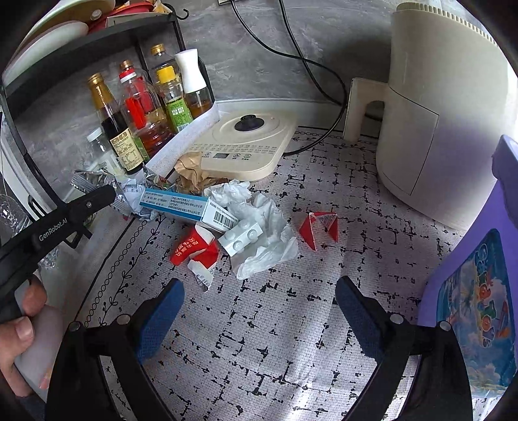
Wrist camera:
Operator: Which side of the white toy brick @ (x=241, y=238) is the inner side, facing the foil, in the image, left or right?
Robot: Left
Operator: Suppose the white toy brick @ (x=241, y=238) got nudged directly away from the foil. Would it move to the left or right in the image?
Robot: Right
